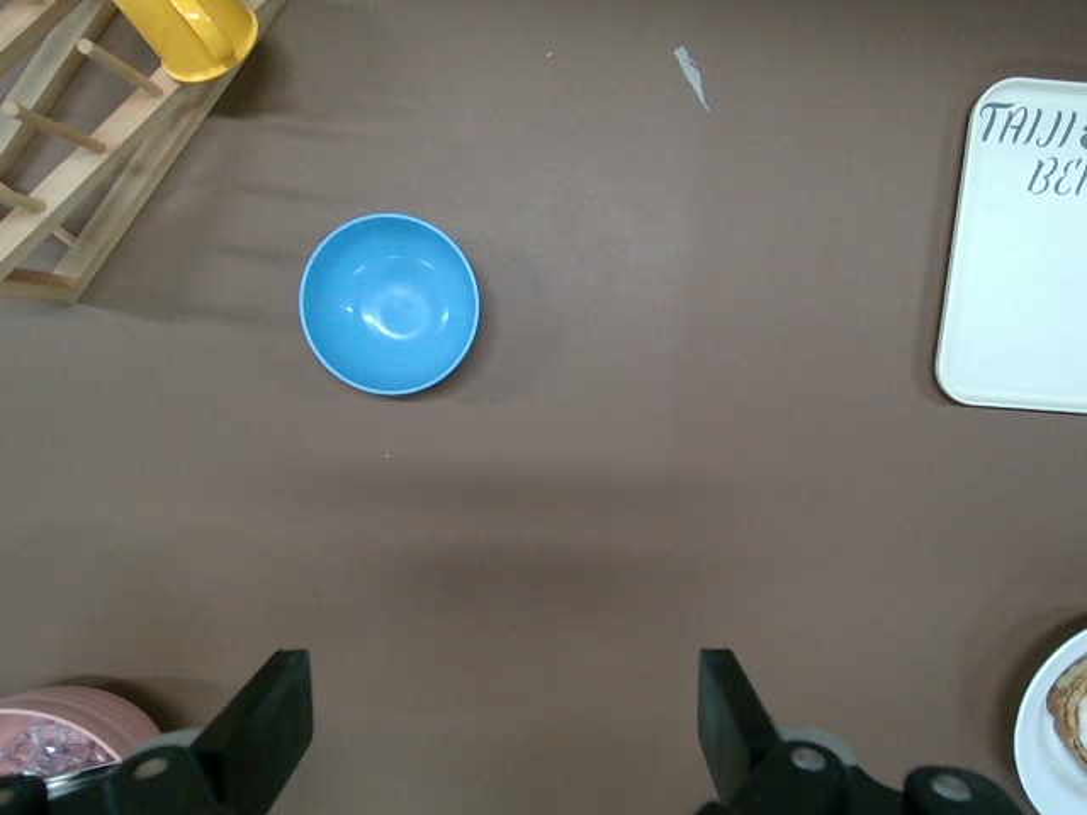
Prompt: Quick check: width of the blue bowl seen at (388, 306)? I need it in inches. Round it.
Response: 5

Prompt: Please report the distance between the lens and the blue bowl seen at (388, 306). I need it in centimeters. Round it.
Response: 53

